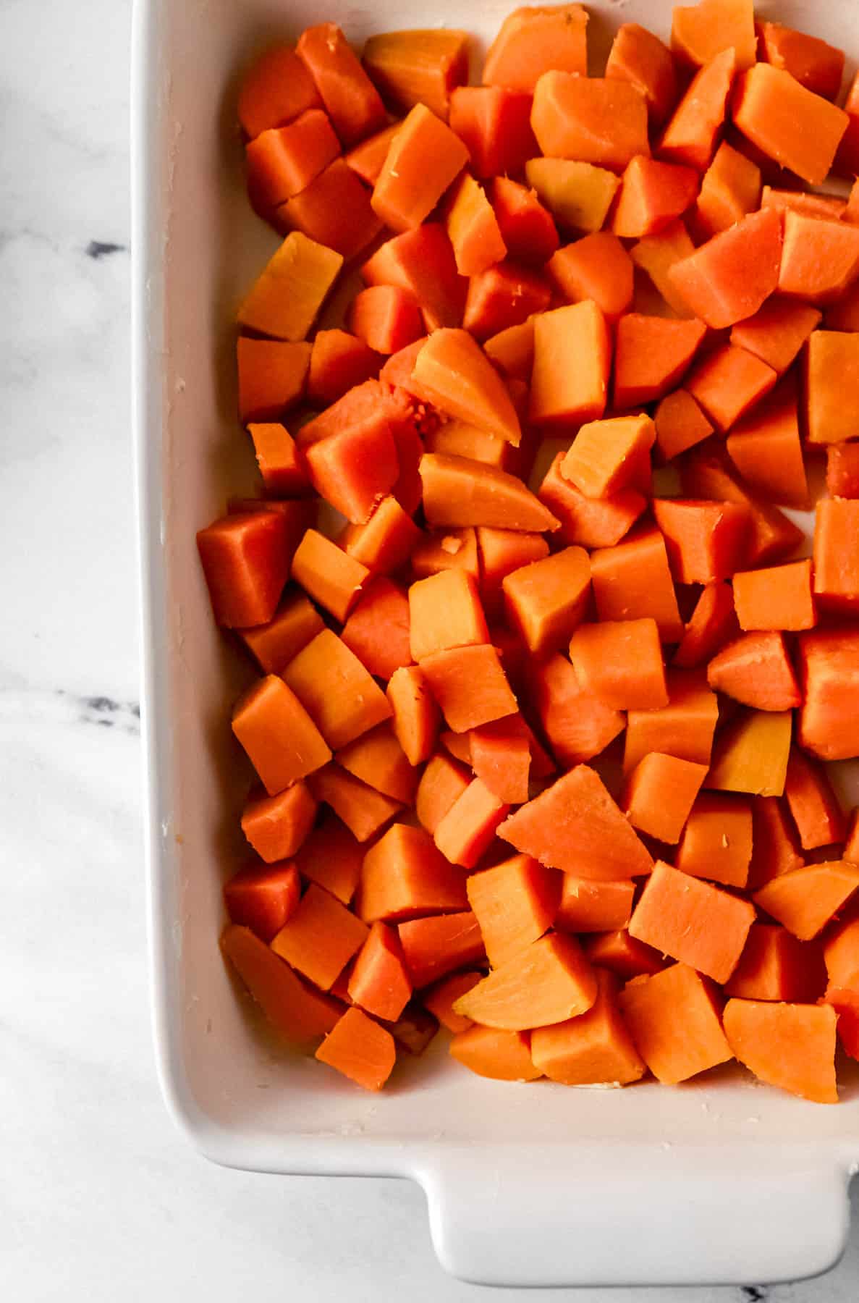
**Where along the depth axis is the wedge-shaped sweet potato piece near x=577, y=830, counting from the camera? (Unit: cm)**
46cm

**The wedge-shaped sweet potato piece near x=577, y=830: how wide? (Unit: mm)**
25mm

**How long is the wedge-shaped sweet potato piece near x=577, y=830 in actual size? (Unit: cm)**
4cm

